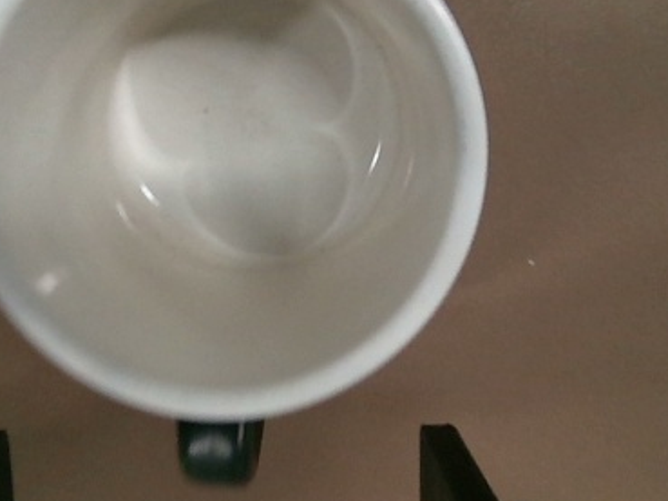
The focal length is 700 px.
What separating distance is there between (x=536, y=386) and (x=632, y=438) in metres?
0.033

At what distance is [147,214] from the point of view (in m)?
0.195

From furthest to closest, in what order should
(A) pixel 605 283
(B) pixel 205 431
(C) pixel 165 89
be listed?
(A) pixel 605 283 > (C) pixel 165 89 > (B) pixel 205 431

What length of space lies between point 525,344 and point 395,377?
39mm

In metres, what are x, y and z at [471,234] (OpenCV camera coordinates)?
(0.038, -0.005, 0.200)

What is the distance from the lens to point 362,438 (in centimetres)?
22.0

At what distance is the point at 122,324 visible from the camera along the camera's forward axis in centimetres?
17.8

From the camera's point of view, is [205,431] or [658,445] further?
[658,445]

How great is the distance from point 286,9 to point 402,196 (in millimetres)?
60

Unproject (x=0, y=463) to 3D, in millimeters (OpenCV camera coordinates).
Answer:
(-68, 44, 142)

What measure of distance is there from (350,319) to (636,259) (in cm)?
8.4

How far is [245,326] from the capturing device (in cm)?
19.1

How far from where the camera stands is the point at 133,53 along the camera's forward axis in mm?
187

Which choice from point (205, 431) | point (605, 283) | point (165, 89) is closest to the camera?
point (205, 431)

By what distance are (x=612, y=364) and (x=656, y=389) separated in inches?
0.58

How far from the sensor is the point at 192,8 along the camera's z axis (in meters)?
0.186

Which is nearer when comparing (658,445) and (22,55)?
(22,55)

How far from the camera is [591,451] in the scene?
8.73 inches

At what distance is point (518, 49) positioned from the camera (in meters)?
0.194

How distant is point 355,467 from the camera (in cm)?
22.2

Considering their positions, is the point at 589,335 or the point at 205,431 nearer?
the point at 205,431

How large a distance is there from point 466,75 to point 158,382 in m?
0.112

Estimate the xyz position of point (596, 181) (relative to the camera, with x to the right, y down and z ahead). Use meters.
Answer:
(0.073, -0.020, 0.203)
